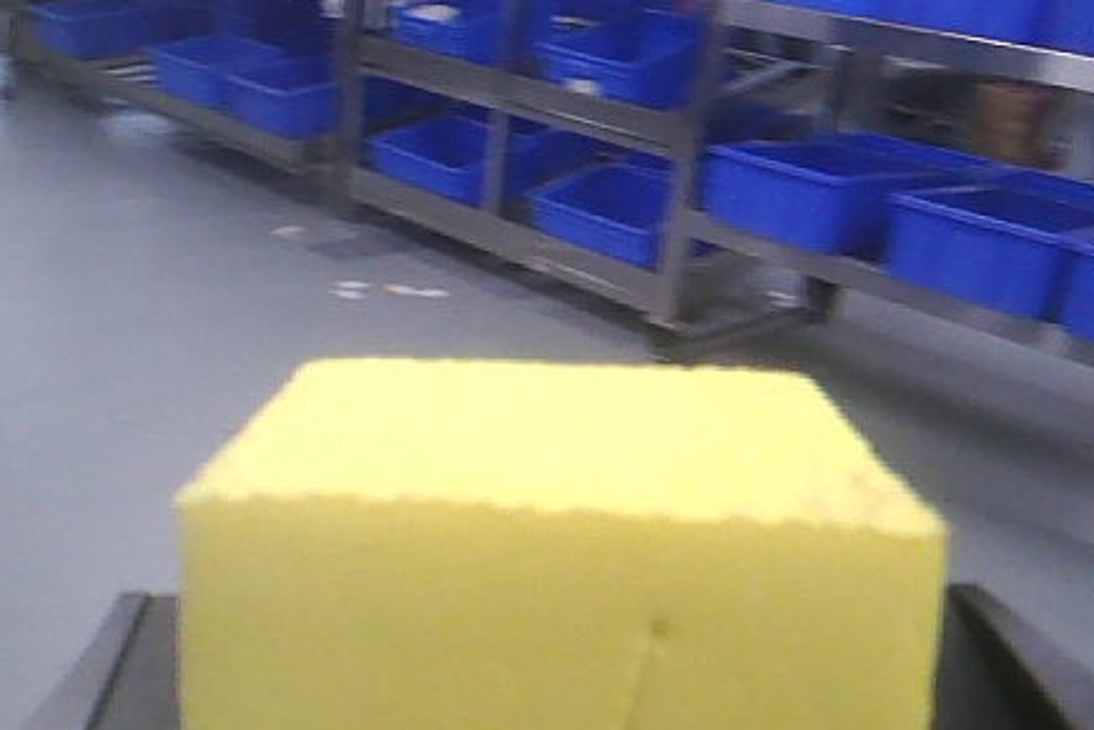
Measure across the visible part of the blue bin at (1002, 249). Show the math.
Real size ≈ 35.5 cm
Opposite edges: (891, 221), (1069, 266)
Apparent size = √((1069 - 891)² + (266 - 221)²) = 184 px
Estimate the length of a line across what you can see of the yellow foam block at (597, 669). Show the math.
Real size ≈ 5.1 cm
Opposite edges: (184, 669), (929, 669)
Apparent size = 929 - 184 = 745 px
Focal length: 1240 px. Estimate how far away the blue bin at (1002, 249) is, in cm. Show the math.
Distance from the camera = focal length · real size / apparent size = 1240 · 35.5 / 184 = 239.2 cm
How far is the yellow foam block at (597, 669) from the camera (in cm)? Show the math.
Distance from the camera = focal length · real size / apparent size = 1240 · 5.1 / 745 = 8.5 cm
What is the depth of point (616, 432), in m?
0.094
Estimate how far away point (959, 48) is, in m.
2.453
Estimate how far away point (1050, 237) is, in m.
2.277
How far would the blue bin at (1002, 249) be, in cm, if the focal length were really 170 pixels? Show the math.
Distance from the camera = focal length · real size / apparent size = 170 · 35.5 / 184 = 32.8 cm
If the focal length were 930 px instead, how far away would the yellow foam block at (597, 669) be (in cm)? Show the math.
Distance from the camera = focal length · real size / apparent size = 930 · 5.1 / 745 = 6.4 cm
